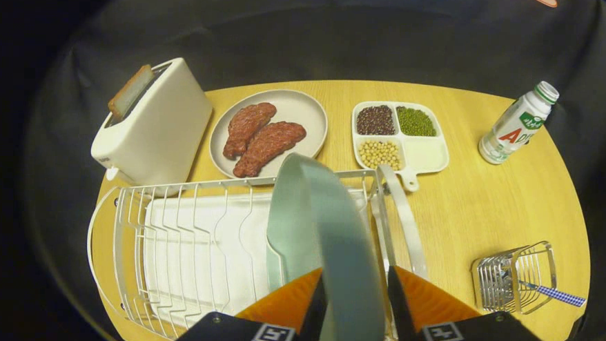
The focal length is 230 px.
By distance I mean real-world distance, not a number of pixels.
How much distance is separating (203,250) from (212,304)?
0.282ft

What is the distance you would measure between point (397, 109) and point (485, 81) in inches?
13.28

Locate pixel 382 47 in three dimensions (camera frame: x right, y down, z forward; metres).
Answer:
(0.150, -0.311, 0.401)

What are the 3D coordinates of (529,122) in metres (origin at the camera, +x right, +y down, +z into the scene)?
(0.306, -0.088, 0.189)

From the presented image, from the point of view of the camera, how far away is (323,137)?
333 millimetres

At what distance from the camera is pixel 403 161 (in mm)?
308

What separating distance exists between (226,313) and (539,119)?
530 millimetres

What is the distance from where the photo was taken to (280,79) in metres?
0.501

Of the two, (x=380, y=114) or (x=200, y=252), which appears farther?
(x=380, y=114)

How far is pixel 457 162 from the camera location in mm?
313

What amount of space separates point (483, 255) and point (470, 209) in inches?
3.36

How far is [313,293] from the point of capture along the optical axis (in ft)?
0.341

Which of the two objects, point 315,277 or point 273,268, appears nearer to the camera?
point 315,277

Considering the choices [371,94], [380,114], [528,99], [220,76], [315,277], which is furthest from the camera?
[220,76]

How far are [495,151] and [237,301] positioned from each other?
0.475 metres

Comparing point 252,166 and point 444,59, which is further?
point 444,59

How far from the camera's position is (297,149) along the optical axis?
35.4cm

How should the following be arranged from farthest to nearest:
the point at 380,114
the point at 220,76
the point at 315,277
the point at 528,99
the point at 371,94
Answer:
1. the point at 220,76
2. the point at 371,94
3. the point at 380,114
4. the point at 528,99
5. the point at 315,277

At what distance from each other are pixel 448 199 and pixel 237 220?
0.306m

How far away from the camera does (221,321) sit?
71 millimetres

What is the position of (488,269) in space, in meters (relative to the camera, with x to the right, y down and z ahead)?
(0.223, 0.146, 0.186)

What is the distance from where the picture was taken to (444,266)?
23.2cm

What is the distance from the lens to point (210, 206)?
1.014 ft
